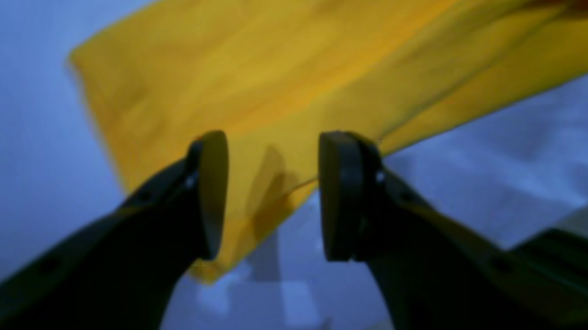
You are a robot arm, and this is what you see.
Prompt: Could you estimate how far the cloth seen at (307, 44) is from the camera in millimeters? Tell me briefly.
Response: The z-distance from the camera to the cloth seen at (307, 44) is 193 mm.

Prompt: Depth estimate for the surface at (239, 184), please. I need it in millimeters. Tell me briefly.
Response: The estimated depth of the surface at (239, 184) from the camera is 199 mm.

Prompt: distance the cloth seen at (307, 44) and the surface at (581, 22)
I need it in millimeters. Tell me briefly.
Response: The distance separating the cloth seen at (307, 44) and the surface at (581, 22) is roughly 186 mm.

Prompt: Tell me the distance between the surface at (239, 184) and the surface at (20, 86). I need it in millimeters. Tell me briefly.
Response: distance from the surface at (239, 184) to the surface at (20, 86) is roughly 144 mm

